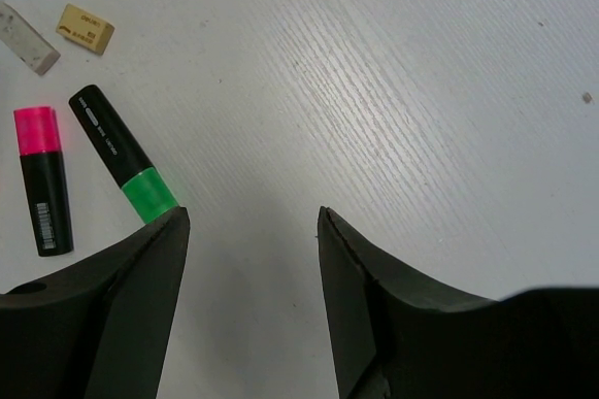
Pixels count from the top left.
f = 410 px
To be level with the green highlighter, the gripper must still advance 8.3 centimeters.
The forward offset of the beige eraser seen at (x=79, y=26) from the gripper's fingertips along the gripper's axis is 16.9 centimeters.
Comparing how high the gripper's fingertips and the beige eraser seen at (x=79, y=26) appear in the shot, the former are lower.
